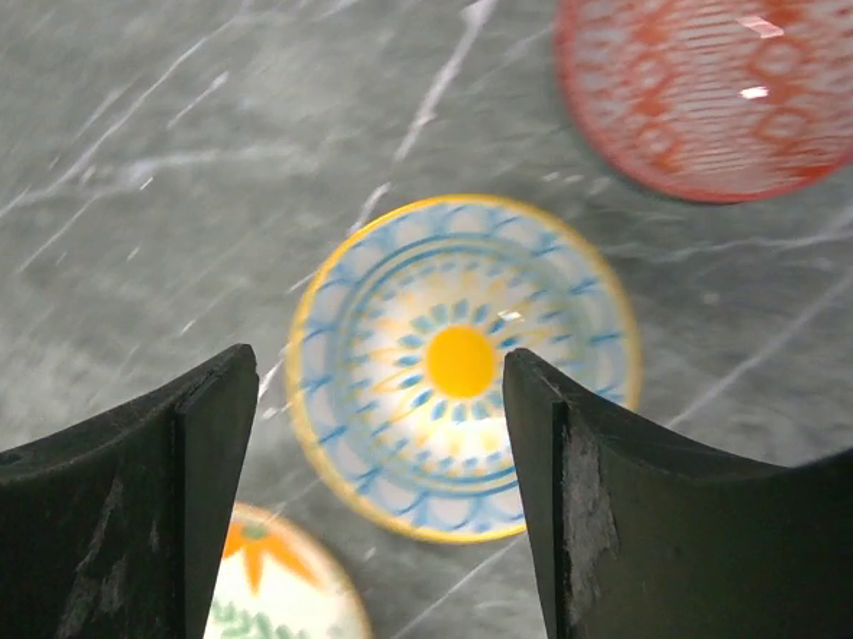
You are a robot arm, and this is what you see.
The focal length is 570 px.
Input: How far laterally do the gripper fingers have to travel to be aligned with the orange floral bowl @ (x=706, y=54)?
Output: 133 millimeters to the right
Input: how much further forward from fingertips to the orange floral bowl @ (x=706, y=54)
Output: 148 millimeters
